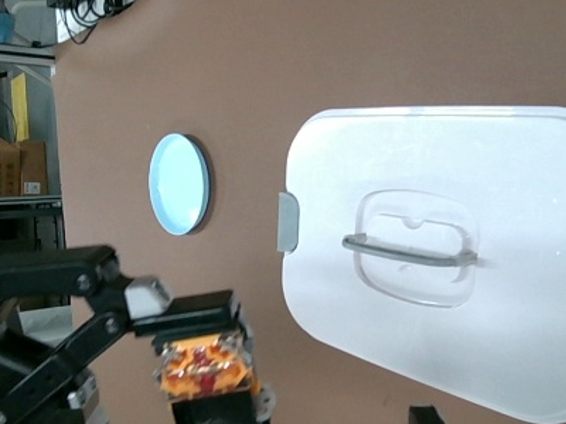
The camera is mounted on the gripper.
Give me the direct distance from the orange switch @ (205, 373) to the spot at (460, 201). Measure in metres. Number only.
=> 0.297
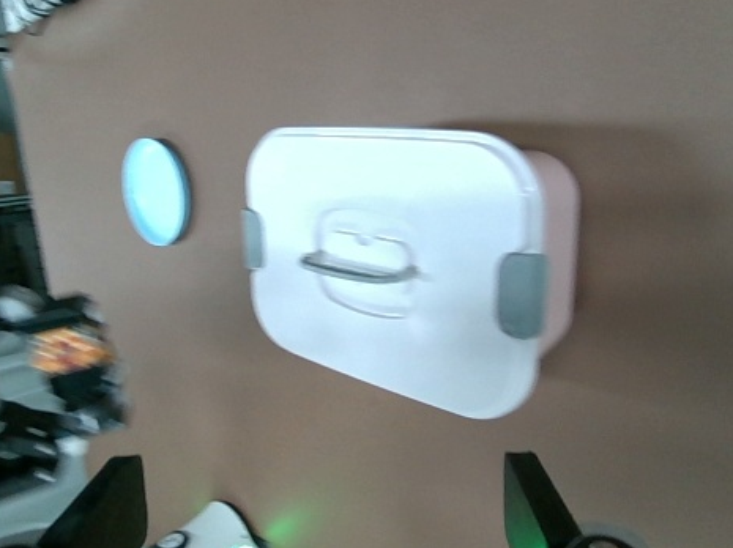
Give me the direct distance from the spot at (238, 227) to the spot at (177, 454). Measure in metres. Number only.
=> 0.541
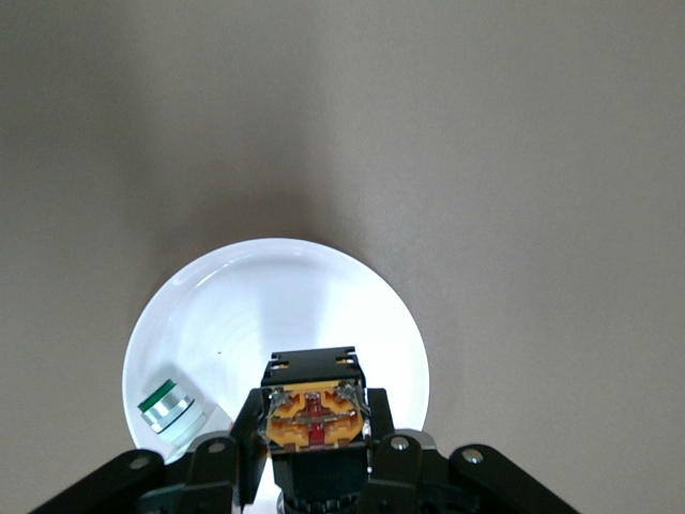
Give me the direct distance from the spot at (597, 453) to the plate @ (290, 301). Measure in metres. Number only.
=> 0.237
